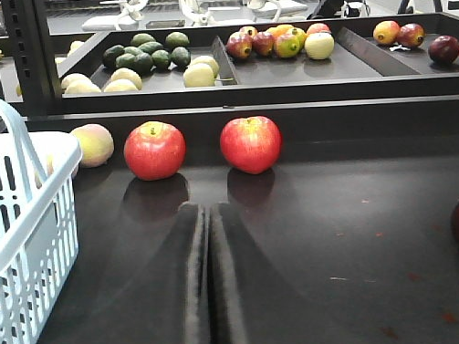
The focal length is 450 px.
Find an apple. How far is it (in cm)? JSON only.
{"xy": [154, 151], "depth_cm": 68.6}
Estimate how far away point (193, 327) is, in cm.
6.7
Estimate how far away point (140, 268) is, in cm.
53.1
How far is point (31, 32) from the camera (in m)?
0.800
